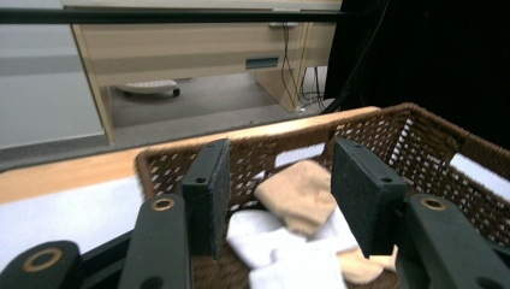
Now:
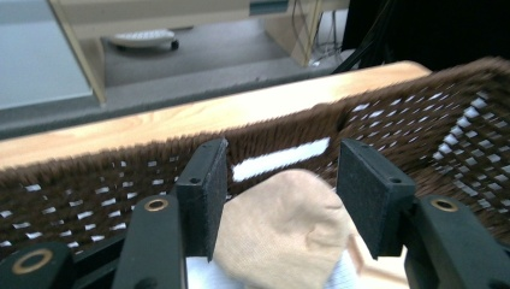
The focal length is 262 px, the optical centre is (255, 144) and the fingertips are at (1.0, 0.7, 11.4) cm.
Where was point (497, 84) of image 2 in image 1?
[413, 117]
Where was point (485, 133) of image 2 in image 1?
[412, 144]
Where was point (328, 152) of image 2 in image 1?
[324, 153]
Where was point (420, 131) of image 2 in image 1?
[376, 144]
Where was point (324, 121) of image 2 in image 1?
[321, 132]
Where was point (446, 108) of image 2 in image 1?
[390, 130]
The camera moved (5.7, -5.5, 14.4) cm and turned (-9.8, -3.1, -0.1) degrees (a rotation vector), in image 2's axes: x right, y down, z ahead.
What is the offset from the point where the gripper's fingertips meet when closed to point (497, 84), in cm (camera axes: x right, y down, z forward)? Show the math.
Match in image 1: (413, 117)
Lens distortion: small
Corrected for the turn = (413, 117) rotated by (9.8, 3.1, 0.1) degrees = (439, 69)
Disparity in x = 439 - 497 = -58 px
Pixels from centre = 439 - 255 = 184 px
Depth = (focal length * move right - pixels from centre * move ahead) / disparity = (262 * 5.7 - 184 * 14.4) / (-58) = (1493.4 - 2649.6) / (-58) = -1156.2 / (-58) = 19.9 cm
Right of the camera: about 18.6 cm
Down from the camera: about -4.6 cm
Offset = (right, down, depth) - fingertips = (18.6, -4.6, 19.9) - (1.0, 0.7, 11.4) = (17.6, -5.3, 8.5) cm
Between the fingers? no
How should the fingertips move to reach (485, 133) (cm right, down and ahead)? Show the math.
Match in image 1: (412, 144)
Lens distortion: small
Corrected for the turn = (412, 144) rotated by (9.8, 3.1, 0.1) degrees = (435, 98)
Disparity in x = 435 - 485 = -50 px
Pixels from centre = 435 - 255 = 180 px
Depth = (focal length * move right - pixels from centre * move ahead) / disparity = (262 * 5.7 - 180 * 14.4) / (-50) = (1493.4 - 2592) / (-50) = -1098.6 / (-50) = 22.0 cm
Right of the camera: about 19.5 cm
Down from the camera: about -1.0 cm
Offset = (right, down, depth) - fingertips = (19.5, -1.0, 22.0) - (1.0, 0.7, 11.4) = (18.5, -1.7, 10.6) cm
Between the fingers? no
